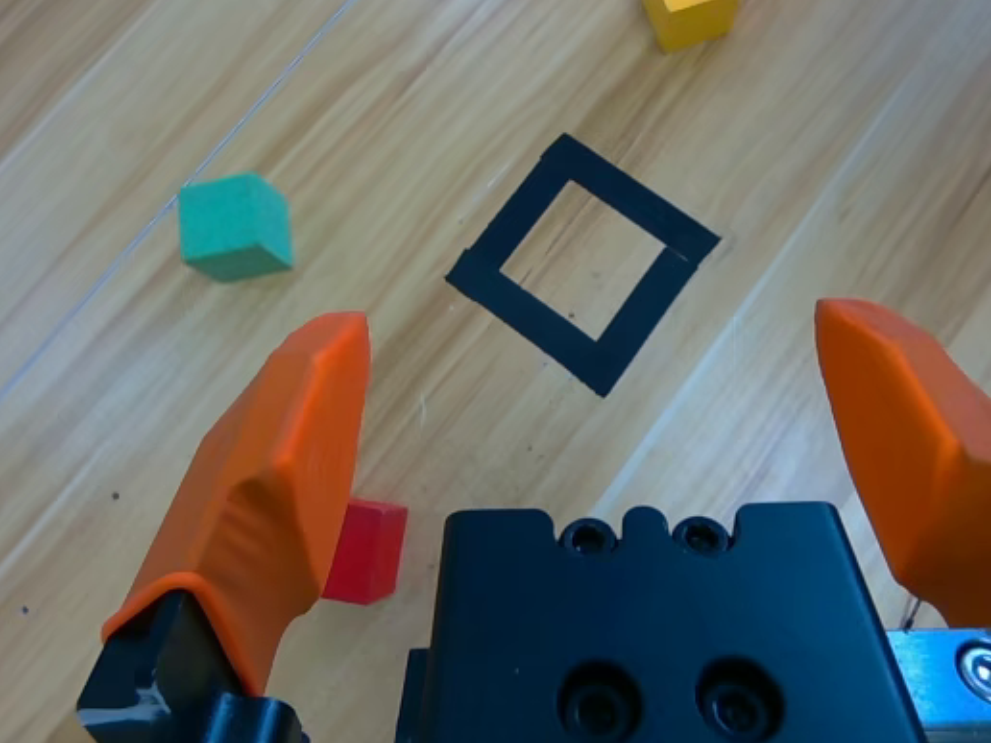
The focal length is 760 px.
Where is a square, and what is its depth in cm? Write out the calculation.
Location: (598, 361)
Edge pixels: (505, 204), (659, 316)
Span in pixels = √((659 - 505)² + (316 - 204)²) = 190 px
Physical span ≈ 10.0 cm
Distance = focal length · physical span / span in pixels = 760 · 10.0 / 190 = 40.0 cm
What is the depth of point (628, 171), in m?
0.401
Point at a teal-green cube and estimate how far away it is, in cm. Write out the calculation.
Location: (231, 217)
Edge pixels: (180, 238), (289, 217)
Span in pixels = √((289 - 180)² + (238 - 217)²) = 111 px
Physical span ≈ 5.6 cm
Distance = focal length · physical span / span in pixels = 760 · 5.6 / 111 = 38.3 cm
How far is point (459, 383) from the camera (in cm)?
38.1
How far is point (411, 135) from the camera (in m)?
0.418
